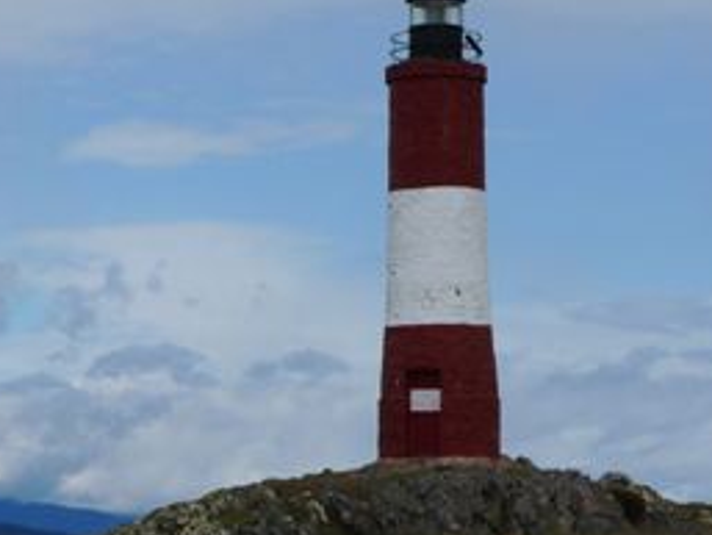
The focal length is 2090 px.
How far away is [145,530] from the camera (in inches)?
1422

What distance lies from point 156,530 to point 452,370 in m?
8.07

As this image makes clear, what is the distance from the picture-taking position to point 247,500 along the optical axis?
3682cm

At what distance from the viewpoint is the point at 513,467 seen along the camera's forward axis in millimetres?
40650

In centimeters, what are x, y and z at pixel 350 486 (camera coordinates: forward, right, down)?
(3808, -10, 399)

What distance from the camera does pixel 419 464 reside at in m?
40.6

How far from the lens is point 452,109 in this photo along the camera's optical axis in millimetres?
41619

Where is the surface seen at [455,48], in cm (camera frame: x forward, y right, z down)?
(4244, 198, -438)

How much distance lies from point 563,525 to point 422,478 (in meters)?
2.73

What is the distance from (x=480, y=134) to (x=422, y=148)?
137cm

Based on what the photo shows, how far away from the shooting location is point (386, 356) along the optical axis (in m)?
42.1

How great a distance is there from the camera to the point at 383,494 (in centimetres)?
3788

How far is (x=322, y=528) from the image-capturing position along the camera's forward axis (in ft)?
120

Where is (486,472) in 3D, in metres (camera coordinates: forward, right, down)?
(39.66, 2.45, 3.87)

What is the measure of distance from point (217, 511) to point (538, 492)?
6.54 m

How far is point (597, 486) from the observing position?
4055 cm
